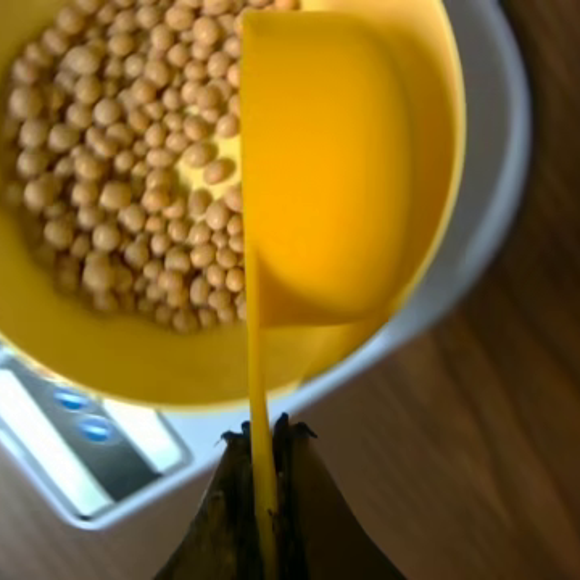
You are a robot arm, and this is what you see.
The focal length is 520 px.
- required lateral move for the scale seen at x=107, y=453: left
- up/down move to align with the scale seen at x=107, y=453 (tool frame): down 0.06 metres
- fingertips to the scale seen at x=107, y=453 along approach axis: 0.08 metres
